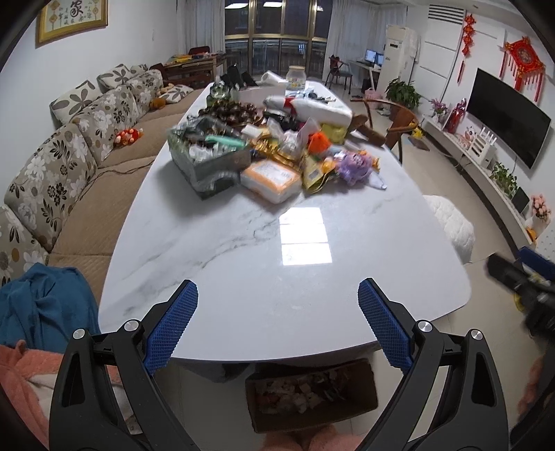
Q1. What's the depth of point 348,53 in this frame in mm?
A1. Roughly 3746 mm.

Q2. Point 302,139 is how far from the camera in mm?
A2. I'd estimate 432 mm.

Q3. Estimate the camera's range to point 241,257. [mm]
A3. Depth: 355 mm.

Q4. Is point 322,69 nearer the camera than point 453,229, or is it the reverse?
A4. It looks like point 453,229 is nearer.

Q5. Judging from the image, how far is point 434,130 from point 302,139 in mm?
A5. Approximately 3624 mm.

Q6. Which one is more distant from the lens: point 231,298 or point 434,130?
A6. Point 434,130.

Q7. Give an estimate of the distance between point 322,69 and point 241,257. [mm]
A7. Approximately 5976 mm.

